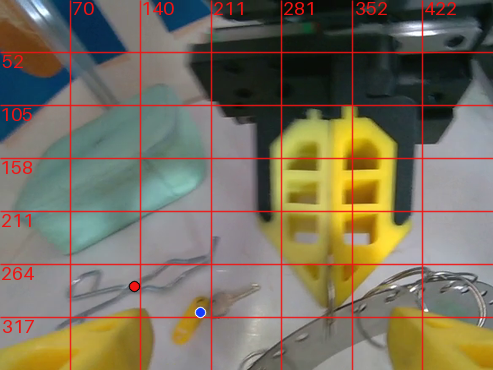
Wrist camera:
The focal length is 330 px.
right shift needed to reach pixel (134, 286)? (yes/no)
No.
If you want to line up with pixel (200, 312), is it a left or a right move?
Left.
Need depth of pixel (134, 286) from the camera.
376 mm.
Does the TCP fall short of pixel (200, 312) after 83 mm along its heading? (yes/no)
Yes.
